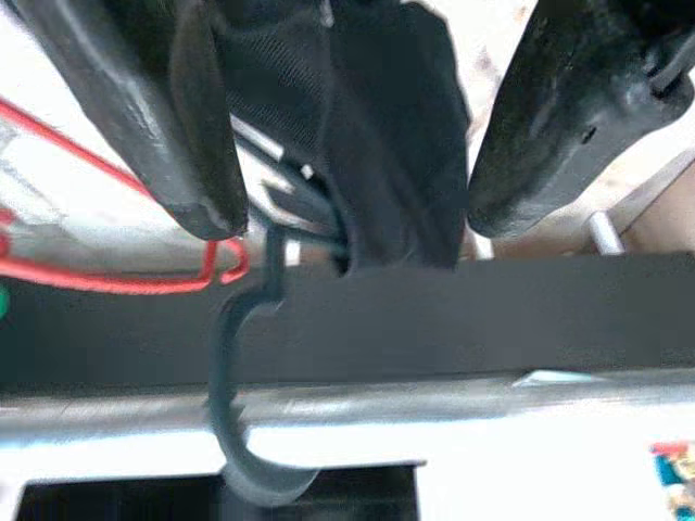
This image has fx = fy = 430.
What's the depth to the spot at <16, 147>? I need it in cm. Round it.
101 centimetres.
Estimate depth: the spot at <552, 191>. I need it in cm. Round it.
7 centimetres.
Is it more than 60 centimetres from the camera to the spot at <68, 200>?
Yes.
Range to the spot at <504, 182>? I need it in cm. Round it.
8 centimetres.
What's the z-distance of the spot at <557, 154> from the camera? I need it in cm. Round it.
7 centimetres.
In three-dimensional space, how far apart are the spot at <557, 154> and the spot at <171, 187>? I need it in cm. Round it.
6 centimetres.
